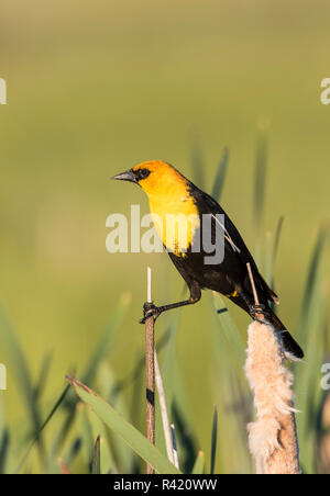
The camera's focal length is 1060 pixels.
Give your best guess for how wide the green grass blade at 124,429 is. (in millimeters) Reply in plain English.
That'd be about 12 millimetres.
Tell me how long the bird at 190,259 is, end to end. (in millimeters) Reply in plain English.
Somewhere around 247 millimetres.
Along the viewing direction, how far away is the green grass blade at 124,429, in millimeters? Reply in plain English.
805 millimetres.
Kindly provide the distance between the bird at 190,259 and the cattail stalk at 270,403. (in millimeters) Reply in plain English.
Somewhere around 289 millimetres.
